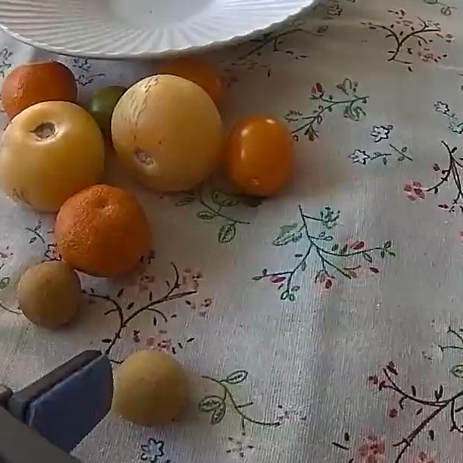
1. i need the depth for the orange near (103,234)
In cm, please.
20.1 centimetres
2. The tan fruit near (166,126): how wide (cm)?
4.5 centimetres
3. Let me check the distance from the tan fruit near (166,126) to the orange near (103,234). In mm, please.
49 millimetres
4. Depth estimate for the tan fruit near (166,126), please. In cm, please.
21.5 centimetres
